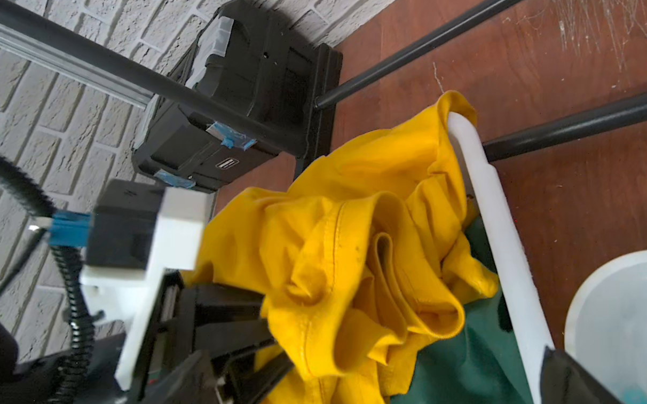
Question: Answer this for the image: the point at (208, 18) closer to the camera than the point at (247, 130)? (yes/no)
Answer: no

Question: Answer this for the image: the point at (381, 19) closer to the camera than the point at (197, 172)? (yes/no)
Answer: yes

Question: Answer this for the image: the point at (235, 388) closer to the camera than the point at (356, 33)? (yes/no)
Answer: yes

